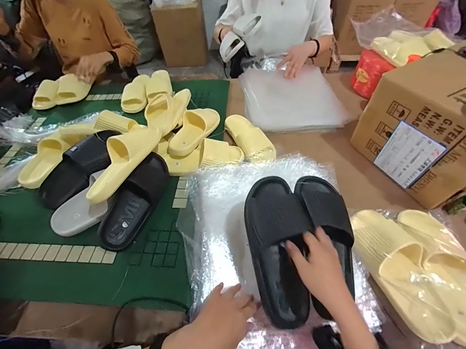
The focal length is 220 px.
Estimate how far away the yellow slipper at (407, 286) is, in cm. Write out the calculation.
Edges: (418, 210), (418, 337)
Real size across the view ≈ 26.6 cm
Apparent size = 337 - 210 = 127 px
Distance = focal length · real size / apparent size = 220 · 26.6 / 127 = 46.1 cm
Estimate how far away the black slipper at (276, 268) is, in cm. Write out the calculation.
Edges: (267, 176), (299, 327)
Real size across the view ≈ 29.0 cm
Apparent size = √((299 - 267)² + (327 - 176)²) = 154 px
Distance = focal length · real size / apparent size = 220 · 29.0 / 154 = 41.4 cm
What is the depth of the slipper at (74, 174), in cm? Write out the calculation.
Edges: (42, 205), (116, 131)
Real size across the view ≈ 28.2 cm
Apparent size = √((116 - 42)² + (205 - 131)²) = 105 px
Distance = focal length · real size / apparent size = 220 · 28.2 / 105 = 59.1 cm
